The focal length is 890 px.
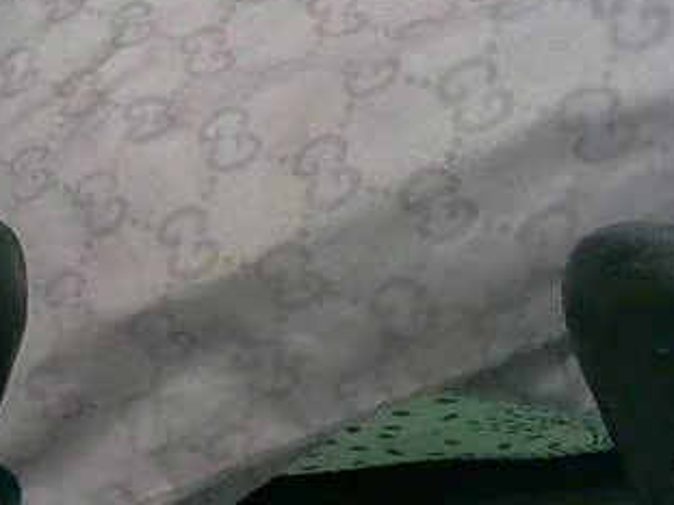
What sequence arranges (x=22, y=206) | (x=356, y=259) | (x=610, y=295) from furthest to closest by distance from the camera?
(x=22, y=206) → (x=356, y=259) → (x=610, y=295)

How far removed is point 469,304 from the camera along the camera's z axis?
0.585 feet

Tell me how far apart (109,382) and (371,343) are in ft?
0.196

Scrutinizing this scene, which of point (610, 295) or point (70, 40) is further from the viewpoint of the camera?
point (70, 40)

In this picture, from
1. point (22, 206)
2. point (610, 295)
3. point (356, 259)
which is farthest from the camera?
point (22, 206)

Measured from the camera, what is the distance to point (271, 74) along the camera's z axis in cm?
20.0

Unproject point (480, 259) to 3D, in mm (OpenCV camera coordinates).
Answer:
(27, 1, 177)

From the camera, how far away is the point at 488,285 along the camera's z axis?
177 millimetres

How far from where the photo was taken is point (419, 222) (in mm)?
179

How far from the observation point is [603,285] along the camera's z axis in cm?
9.8

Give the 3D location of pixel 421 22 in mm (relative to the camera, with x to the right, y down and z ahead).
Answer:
(19, -52, 199)

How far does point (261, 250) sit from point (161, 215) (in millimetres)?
25

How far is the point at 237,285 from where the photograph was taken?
18.3 centimetres

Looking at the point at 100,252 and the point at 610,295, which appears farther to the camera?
the point at 100,252

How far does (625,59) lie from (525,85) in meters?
0.020

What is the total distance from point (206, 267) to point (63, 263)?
0.036 meters

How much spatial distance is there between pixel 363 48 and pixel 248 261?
55mm

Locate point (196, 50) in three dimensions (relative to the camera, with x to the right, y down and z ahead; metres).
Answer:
(-0.034, -0.048, 0.207)

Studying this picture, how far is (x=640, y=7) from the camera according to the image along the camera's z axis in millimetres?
187

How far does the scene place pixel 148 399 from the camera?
19.5 centimetres

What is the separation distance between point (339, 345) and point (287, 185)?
0.115 feet

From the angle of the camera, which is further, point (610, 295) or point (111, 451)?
point (111, 451)

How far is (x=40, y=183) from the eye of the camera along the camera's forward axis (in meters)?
0.203
